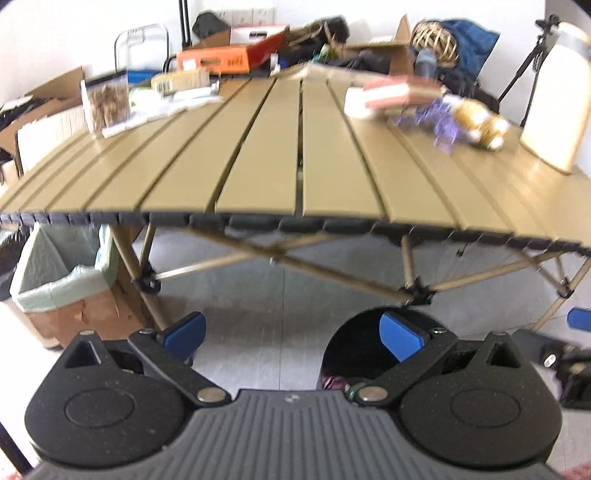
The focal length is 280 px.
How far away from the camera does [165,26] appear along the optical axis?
2.668 feet

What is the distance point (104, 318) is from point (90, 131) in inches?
12.58

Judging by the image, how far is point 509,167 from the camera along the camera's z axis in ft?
0.93

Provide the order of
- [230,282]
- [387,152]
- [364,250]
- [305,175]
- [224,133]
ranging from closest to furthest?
[305,175] → [387,152] → [224,133] → [230,282] → [364,250]

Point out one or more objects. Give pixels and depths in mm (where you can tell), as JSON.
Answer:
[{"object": "large cream container", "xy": [554, 96]}, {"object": "pale green bag", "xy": [55, 279]}, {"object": "pink-and-white box", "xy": [395, 97], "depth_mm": 270}, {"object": "orange box", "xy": [218, 61], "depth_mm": 582}, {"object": "cardboard box", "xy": [79, 319], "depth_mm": 347}, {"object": "tan slatted counter", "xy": [259, 163], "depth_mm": 231}]

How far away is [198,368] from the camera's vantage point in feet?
1.88

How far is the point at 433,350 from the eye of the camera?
7.8cm

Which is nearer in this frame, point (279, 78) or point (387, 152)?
point (387, 152)

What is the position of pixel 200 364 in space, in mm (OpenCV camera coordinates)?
(-221, 278, 581)

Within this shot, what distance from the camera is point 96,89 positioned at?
296 millimetres

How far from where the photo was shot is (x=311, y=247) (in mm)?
878

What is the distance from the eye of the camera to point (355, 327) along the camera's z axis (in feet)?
1.28

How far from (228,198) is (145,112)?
341 mm

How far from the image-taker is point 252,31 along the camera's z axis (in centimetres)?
75.6

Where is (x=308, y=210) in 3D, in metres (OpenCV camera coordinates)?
(0.009, -0.024, 0.182)

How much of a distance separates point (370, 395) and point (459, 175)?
0.26 m

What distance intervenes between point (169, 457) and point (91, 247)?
647mm

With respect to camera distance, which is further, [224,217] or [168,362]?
[224,217]
